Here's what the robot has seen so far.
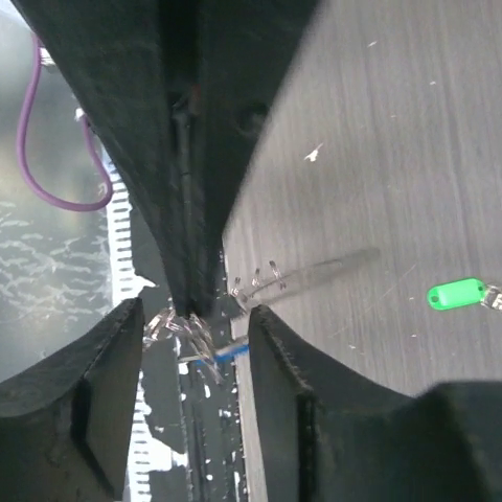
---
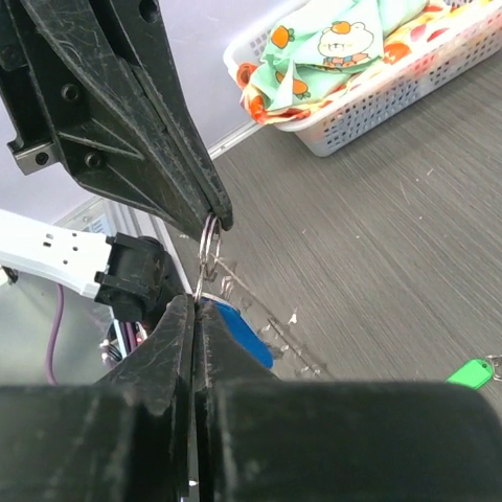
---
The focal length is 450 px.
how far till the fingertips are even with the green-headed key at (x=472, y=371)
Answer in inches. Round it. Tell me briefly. Looks like 4 inches.
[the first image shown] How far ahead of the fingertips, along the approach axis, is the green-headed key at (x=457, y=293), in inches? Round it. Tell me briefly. Roughly 6 inches ahead of the tips.
